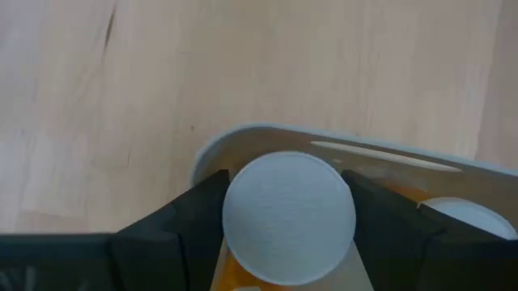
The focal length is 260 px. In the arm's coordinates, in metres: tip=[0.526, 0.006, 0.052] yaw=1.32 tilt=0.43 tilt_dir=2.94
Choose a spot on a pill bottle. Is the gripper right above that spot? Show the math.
Pill bottle: at (289, 217)
Going straight down, the gripper lands at: (283, 188)
Offset right in the picture ≈ 0.000 m
Offset up in the picture ≈ -0.006 m
Picture right, in the arm's axes = (cos(yaw), sin(yaw)) = (cos(1.32), sin(1.32)) = (0.248, 0.969)
Picture up, in the arm's axes = (-sin(yaw), cos(yaw)) = (-0.969, 0.248)
Move = offset right × picture right + offset up × picture up = 0.000 × (0.248, 0.969) + (-0.006) × (-0.969, 0.248) = (0.006, -0.001) m
Target = tip + move = (0.526, 0.006) + (0.006, -0.001) = (0.532, 0.005) m
Distance to move = √(0.006² + (-0.001)²) = 0.006 m
Lined up (within 0.02 m)? 0.006 < 0.02, so yes
